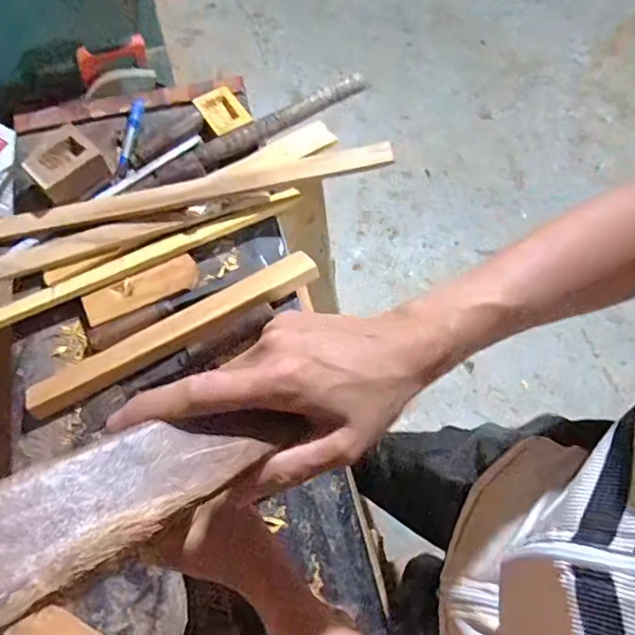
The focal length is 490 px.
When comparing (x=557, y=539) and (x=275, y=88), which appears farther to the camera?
(x=275, y=88)

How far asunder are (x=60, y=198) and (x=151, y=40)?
1197 mm

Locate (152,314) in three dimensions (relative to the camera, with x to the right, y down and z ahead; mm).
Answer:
(-225, -4, 672)

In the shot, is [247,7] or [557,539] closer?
[557,539]

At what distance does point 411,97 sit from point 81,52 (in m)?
1.067

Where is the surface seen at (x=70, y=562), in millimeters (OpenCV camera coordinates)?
(-89, 88, 177)

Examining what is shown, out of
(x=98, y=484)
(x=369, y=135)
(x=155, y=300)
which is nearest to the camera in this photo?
(x=98, y=484)

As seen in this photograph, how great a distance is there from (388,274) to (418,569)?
783 mm

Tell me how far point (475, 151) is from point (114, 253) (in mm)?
1326

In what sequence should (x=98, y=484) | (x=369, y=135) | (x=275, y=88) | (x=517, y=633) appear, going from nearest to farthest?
(x=98, y=484)
(x=517, y=633)
(x=369, y=135)
(x=275, y=88)

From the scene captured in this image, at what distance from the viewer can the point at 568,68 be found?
6.089ft

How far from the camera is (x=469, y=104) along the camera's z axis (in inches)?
68.45

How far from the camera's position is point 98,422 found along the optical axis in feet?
2.048

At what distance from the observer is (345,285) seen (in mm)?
1476

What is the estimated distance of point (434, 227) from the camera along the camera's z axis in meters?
1.493

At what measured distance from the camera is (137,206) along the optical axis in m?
0.708

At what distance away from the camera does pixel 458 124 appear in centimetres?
168.8

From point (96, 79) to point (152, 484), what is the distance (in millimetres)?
1261

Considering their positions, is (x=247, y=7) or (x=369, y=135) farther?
(x=247, y=7)

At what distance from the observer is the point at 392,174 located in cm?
162.3

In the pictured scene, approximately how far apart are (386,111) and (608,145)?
2.530 ft

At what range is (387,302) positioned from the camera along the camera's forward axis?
4.804 ft

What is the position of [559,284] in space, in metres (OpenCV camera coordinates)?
(0.148, -0.021, 0.303)
